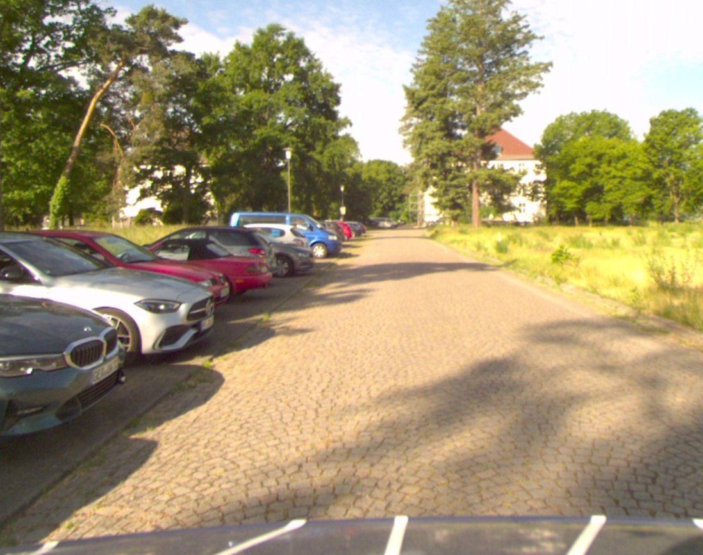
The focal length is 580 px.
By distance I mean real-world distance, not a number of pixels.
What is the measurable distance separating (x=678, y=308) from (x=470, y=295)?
13.3 feet

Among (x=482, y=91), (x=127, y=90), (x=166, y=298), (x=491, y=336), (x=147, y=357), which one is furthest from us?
(x=482, y=91)

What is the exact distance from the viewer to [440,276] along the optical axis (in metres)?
16.3

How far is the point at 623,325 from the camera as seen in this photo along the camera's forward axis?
351 inches

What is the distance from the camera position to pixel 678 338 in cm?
759

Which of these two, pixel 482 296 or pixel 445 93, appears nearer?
pixel 482 296

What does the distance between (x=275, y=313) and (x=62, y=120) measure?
50.3m

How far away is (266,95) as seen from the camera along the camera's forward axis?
69674mm

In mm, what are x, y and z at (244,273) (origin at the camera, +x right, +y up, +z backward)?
(-1923, 108, -11250)

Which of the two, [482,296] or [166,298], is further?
[482,296]

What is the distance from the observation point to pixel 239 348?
8227mm

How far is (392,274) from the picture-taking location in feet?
57.1

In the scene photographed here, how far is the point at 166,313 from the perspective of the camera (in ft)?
22.1

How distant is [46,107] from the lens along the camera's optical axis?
47949mm

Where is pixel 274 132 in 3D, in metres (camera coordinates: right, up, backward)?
(-8.75, 17.64, -70.36)

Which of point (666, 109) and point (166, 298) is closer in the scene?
point (166, 298)

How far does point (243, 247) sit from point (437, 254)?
15.7m

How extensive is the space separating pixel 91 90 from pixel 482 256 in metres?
38.4

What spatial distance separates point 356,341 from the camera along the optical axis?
8.06 metres

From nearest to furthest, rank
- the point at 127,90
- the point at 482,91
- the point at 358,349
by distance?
the point at 358,349, the point at 127,90, the point at 482,91

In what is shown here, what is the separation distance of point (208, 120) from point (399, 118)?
2421 cm

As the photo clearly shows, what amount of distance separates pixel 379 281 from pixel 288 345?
308 inches

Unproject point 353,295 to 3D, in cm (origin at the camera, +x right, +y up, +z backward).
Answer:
(14, -36, -1303)
